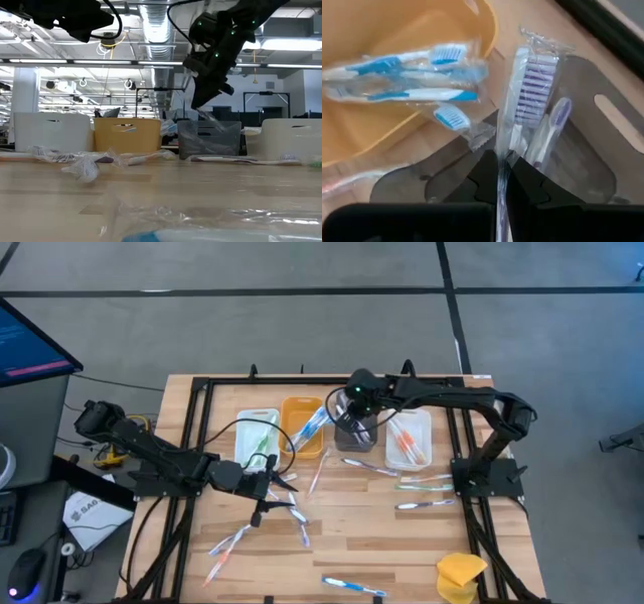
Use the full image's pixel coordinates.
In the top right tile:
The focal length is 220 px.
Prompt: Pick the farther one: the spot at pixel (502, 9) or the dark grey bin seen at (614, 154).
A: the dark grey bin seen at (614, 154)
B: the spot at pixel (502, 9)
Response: B

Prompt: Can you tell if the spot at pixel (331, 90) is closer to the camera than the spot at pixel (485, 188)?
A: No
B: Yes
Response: A

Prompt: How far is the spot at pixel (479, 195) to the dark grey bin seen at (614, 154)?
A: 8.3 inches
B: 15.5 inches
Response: A

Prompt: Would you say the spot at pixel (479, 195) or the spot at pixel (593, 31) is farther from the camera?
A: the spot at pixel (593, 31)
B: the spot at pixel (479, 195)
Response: A

